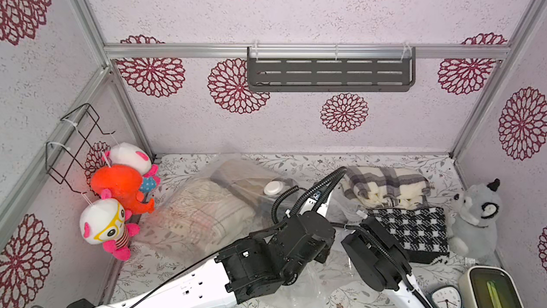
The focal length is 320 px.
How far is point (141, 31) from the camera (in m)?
0.911
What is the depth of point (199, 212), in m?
0.962
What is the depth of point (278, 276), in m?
0.482
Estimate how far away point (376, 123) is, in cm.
118.4
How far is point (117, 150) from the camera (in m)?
0.954
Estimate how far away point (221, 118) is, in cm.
115.1
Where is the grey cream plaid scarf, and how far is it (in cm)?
(396, 187), 106.7 cm
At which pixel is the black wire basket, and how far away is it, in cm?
(77, 135), 80.6 cm
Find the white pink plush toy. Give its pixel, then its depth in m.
(123, 154), 0.961 m
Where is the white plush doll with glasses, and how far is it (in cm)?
(102, 221), 81.1 cm
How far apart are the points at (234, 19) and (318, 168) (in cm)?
56.6
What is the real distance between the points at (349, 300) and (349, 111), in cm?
63.2
